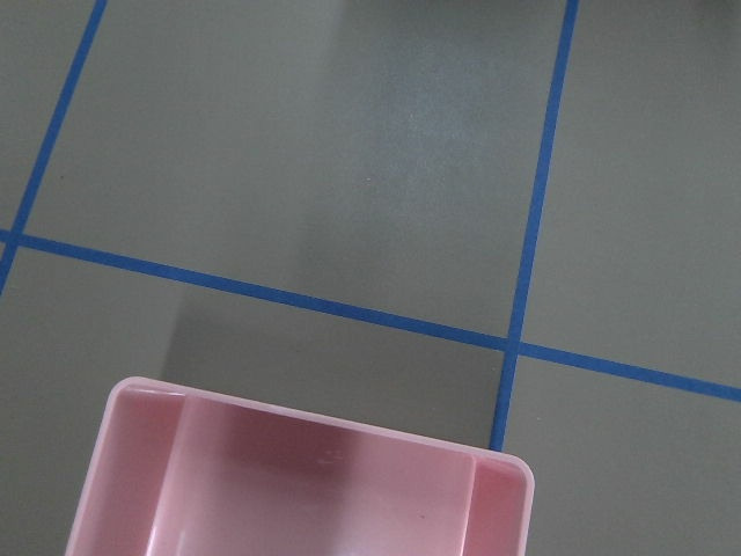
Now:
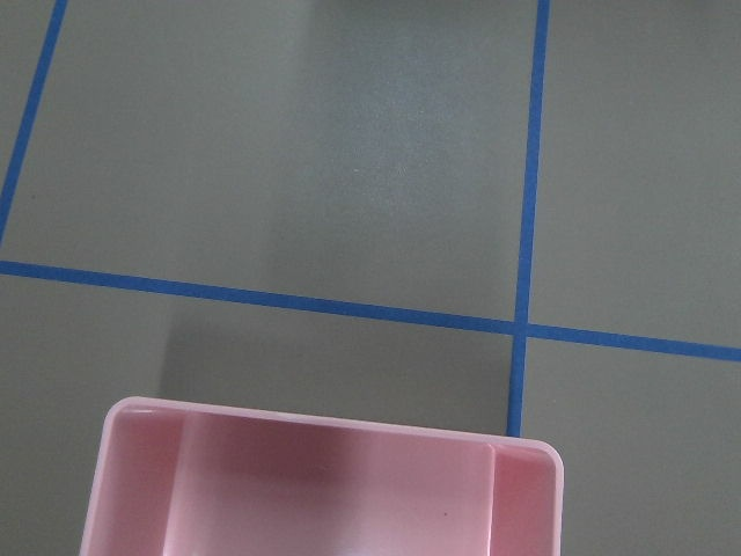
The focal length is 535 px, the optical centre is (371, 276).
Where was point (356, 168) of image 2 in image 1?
[369, 177]
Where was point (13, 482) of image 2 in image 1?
[18, 446]
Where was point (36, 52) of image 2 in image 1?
[75, 40]
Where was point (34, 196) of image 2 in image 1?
[61, 177]
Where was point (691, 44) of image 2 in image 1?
[708, 83]
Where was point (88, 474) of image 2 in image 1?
[89, 445]
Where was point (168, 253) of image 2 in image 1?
[183, 243]
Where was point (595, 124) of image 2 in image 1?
[606, 154]
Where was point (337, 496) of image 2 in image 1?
[321, 490]
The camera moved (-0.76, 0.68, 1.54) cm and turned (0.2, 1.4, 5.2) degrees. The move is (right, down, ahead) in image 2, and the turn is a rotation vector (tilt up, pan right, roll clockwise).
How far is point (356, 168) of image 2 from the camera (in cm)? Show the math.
Match in image 1: (369, 177)
Lens distortion: small
With the camera's turn undone = (369, 177) rotated by (-0.2, -1.4, -5.2) degrees = (347, 180)
Shift in y = 180 - 168 = 12 px
Pixels from centre = 180 - 276 = -96 px
Depth = (focal length * move down - pixels from centre * move ahead) / shift = (535 * 0.68 - (-96) * 1.54) / 12 = (363.8 - (-147.84)) / 12 = 511.64 / 12 = 42.6 cm
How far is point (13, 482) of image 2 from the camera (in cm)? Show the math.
Match in image 1: (18, 446)
Lens distortion: small
With the camera's turn undone = (18, 446) rotated by (-0.2, -1.4, -5.2) degrees = (16, 483)
Shift in x = 16 - 13 = 3 px, too small to triangulate
Depth: about 37.5 cm
